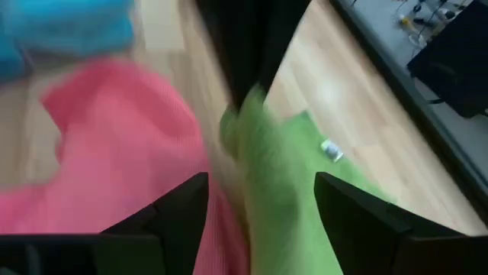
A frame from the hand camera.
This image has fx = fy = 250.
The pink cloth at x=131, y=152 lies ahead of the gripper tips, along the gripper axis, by 5.1 centimeters.
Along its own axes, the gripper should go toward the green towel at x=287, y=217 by 1.1 centimeters to the right and 2.1 centimeters down.
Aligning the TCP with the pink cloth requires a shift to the left.
